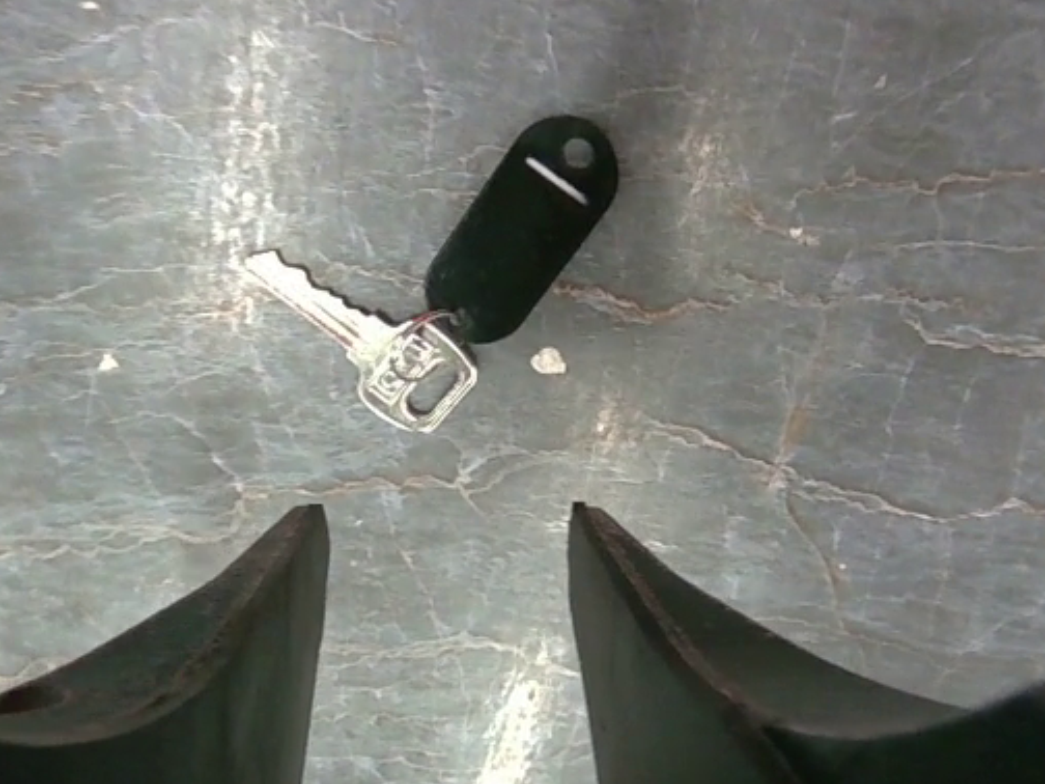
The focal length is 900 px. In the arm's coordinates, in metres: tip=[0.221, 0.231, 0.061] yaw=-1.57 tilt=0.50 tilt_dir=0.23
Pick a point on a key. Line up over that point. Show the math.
Key: pixel (405, 353)
Where the gripper would land: (477, 413)
Error right in the image ≈ -0.015 m
Error up in the image ≈ 0.013 m
Image right, in the arm's axes = (cos(yaw), sin(yaw)) = (cos(-1.57), sin(-1.57)) = (0.001, -1.000)
Image up, in the arm's axes = (-sin(yaw), cos(yaw)) = (1.000, 0.001)
Move = error right × image right + error up × image up = -0.015 × (0.001, -1.000) + 0.013 × (1.000, 0.001) = (0.013, 0.015) m
New position = tip + move = (0.221, 0.231) + (0.013, 0.015) = (0.234, 0.246) m
Length of the move = √(0.013² + 0.015²) = 0.01985 m
Already lined up (within 0.02 m)? 0.01985 < 0.02, so yes
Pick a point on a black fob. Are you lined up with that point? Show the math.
Black fob: pixel (538, 208)
Where the gripper would land: (477, 413)
Error right in the image ≈ 0.013 m
Error up in the image ≈ 0.045 m
Image right, in the arm's axes = (cos(yaw), sin(yaw)) = (cos(-1.57), sin(-1.57)) = (0.001, -1.000)
Image up, in the arm's axes = (-sin(yaw), cos(yaw)) = (1.000, 0.001)
Move = error right × image right + error up × image up = 0.013 × (0.001, -1.000) + 0.045 × (1.000, 0.001) = (0.045, -0.013) m
New position = tip + move = (0.221, 0.231) + (0.045, -0.013) = (0.266, 0.218) m
Length of the move = √(0.045² + (-0.013)²) = 0.047 m
Lined up (within 0.02 m)? 0.047 ≥ 0.02, so no
